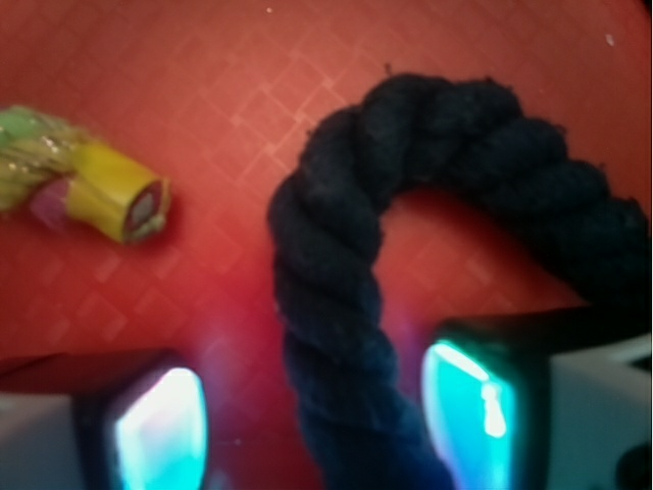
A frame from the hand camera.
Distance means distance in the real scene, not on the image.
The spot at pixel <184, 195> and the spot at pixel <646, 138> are 13.1 centimetres apart.
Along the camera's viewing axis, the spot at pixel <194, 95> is 8.4 centimetres out.
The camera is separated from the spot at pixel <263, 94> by 8.4 centimetres.
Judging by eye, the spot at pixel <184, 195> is 8.5 centimetres from the camera.
